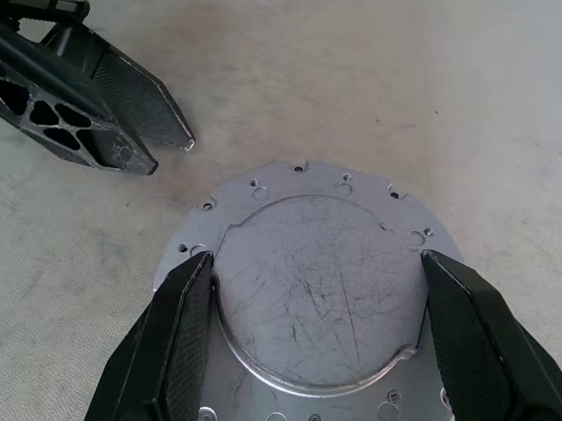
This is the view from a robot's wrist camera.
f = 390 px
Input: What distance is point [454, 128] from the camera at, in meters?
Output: roughly 0.184 meters
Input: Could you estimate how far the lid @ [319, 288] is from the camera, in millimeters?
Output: roughly 99 millimeters
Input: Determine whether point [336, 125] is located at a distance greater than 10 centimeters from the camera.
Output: yes
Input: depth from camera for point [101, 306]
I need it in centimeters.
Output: roughly 14.4 centimeters
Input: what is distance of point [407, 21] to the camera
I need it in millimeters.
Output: roughly 218 millimeters
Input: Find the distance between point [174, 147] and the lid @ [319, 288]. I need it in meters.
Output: roughly 0.108 meters
